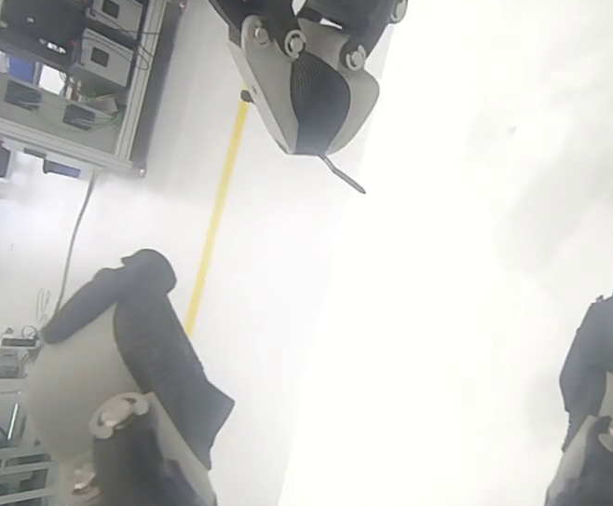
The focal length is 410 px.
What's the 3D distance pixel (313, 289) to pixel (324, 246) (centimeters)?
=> Just about 16.8 cm.
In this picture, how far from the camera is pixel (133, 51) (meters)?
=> About 3.035 m.
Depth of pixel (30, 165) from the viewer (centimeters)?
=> Around 535.4 cm.
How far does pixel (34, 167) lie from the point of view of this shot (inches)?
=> Roughly 209.6 in.
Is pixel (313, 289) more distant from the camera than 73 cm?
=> yep
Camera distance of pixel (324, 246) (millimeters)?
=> 1579 mm, roughly.
